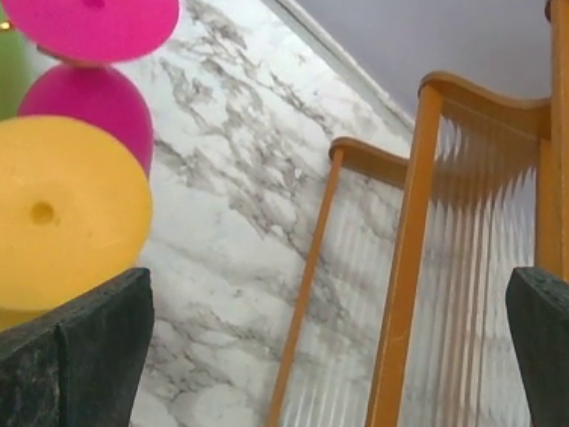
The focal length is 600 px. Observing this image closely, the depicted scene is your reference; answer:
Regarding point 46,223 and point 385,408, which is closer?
point 46,223

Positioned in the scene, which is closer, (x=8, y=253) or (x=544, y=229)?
(x=8, y=253)

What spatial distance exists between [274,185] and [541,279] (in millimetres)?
504

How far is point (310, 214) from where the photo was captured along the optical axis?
2.037ft

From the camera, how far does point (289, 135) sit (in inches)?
25.96

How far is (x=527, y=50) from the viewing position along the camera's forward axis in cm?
57.7

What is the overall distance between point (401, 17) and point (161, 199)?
1.101 ft

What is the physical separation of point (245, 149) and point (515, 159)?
0.909 feet

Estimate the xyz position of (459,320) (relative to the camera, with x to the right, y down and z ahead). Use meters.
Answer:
(0.182, 0.111, 0.603)

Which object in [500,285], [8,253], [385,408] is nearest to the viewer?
[8,253]

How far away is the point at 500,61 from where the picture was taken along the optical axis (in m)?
0.61

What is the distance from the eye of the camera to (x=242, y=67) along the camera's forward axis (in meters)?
0.69

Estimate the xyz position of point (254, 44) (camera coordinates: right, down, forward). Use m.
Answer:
(-0.033, -0.198, 0.707)

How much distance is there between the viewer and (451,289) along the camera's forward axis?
62.1 centimetres

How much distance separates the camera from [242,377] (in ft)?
1.73

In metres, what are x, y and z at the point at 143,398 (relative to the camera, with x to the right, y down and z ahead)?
(-0.112, 0.149, 0.498)

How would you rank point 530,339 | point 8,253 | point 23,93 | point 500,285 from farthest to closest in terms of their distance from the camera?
point 500,285 → point 23,93 → point 8,253 → point 530,339

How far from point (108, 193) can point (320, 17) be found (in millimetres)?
583

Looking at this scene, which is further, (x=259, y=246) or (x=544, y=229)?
(x=259, y=246)

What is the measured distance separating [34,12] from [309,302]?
0.38m

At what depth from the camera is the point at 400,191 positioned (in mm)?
665

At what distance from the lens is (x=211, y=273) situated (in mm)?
562

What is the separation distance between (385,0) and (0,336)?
64.2 centimetres
